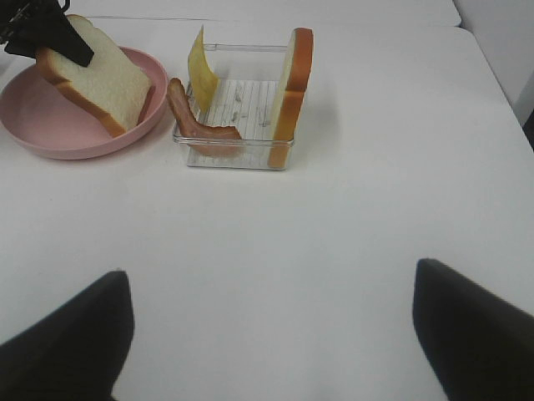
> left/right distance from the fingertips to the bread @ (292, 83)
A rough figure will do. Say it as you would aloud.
right by thirty millimetres
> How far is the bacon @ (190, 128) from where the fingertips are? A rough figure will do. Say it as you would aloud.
three hundred fifty-five millimetres
